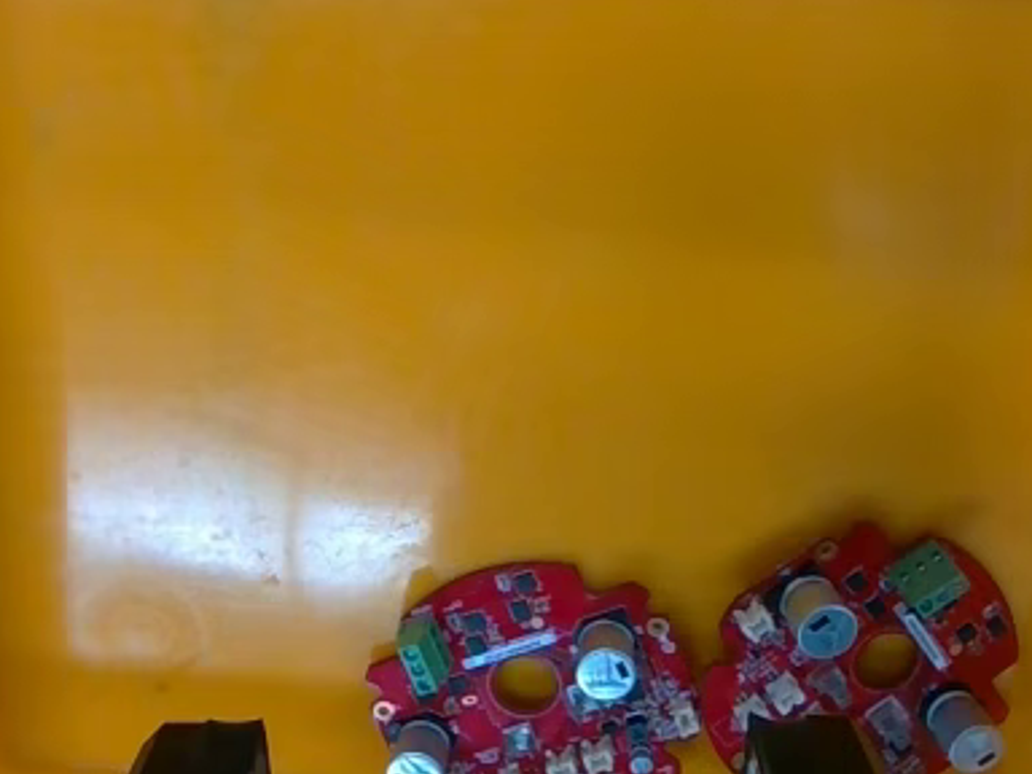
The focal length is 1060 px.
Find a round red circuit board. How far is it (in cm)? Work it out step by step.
Pixel: (568, 767)
Edge pixels: (449, 748), (673, 636)
Size in the image = √((673 − 449)² + (748 − 636)²) = 250 px
Physical size ≈ 7.4 cm
Distance from the camera = focal length × physical size ÷ size in the image = 1060 × 7.4 ÷ 250 = 31.4 cm
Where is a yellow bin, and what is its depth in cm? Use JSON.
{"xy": [452, 20], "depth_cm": 24.2}
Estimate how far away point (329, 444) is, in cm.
28.2
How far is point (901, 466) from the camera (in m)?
0.280
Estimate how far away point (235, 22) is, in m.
0.243
